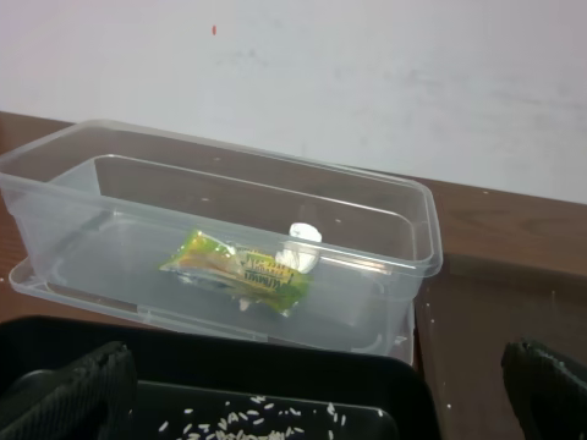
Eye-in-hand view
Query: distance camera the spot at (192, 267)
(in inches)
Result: 11.3 inches
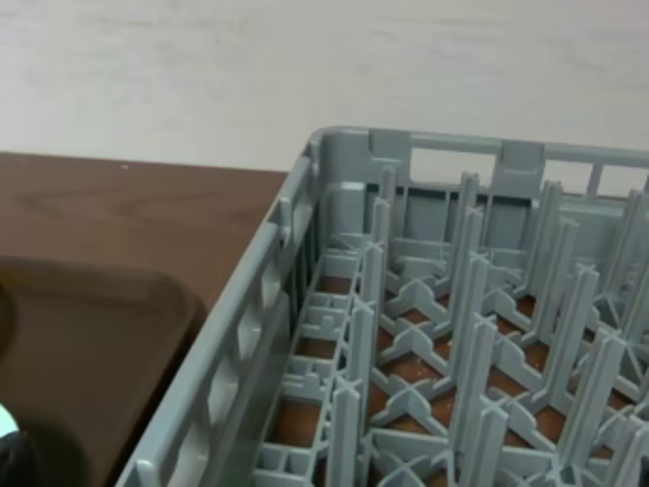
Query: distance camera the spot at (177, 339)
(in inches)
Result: 14.8 inches
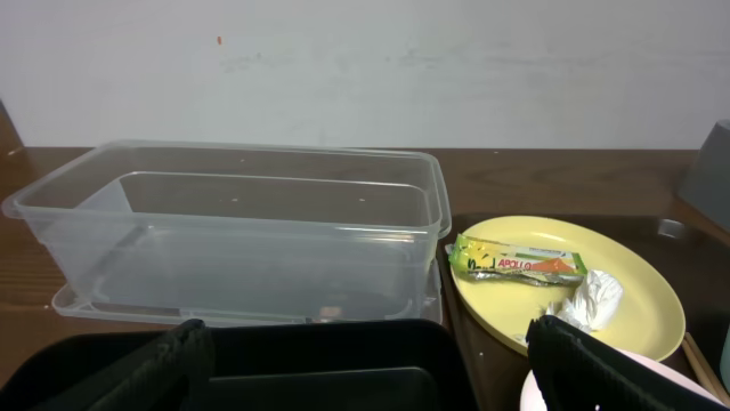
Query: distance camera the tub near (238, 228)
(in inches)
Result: 10.0 inches
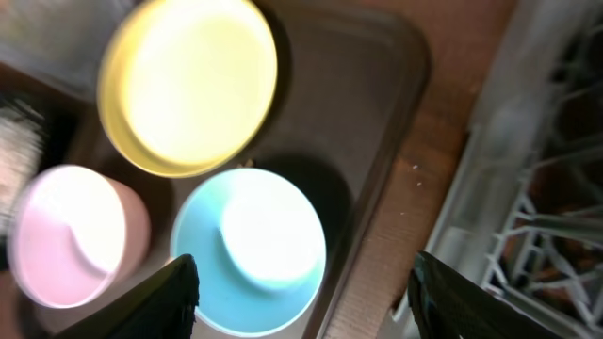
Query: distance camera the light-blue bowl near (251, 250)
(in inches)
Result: 10.5 inches
